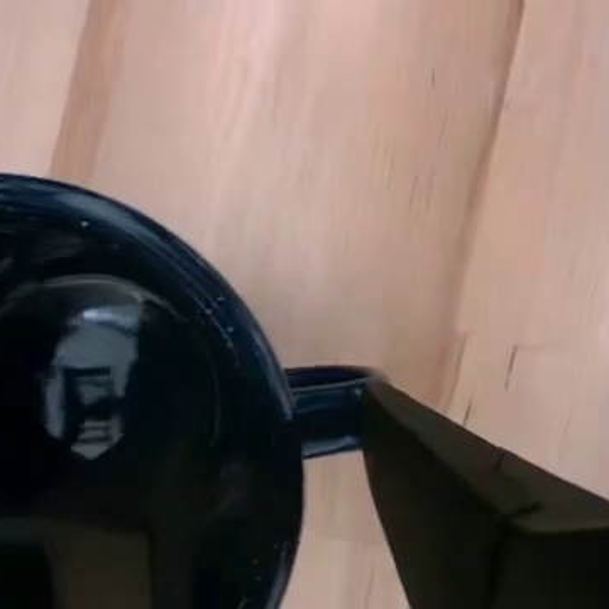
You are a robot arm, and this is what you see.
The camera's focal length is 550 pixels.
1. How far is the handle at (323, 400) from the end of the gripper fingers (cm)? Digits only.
0.6
